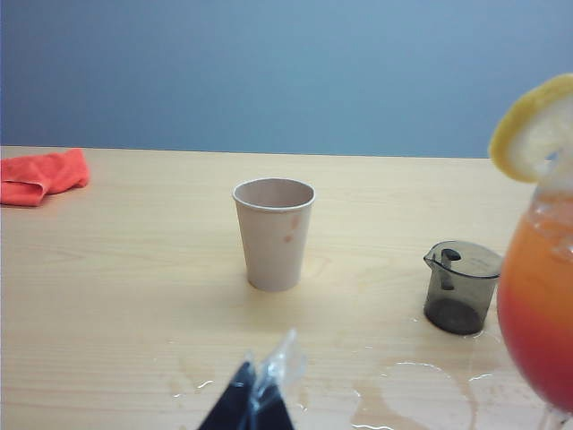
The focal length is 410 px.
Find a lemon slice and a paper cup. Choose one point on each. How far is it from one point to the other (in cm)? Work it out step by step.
Lemon slice: at (534, 130), depth ≈ 14.8 cm
Paper cup: at (275, 233), depth ≈ 35.6 cm
Gap in the image plane ≈ 11.3 cm
Depth gap = 35.6 - 14.8 = 20.8 cm
Straight-line distance = √(gap in the image plane² + depth gap²) = √(11.3² + 20.8²) = 23.7 cm
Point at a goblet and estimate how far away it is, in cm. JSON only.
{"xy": [541, 314], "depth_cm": 14.5}
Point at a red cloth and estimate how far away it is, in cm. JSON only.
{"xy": [40, 176], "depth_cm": 57.0}
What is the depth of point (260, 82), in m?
0.731
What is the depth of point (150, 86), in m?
0.734
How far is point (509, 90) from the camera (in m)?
0.736
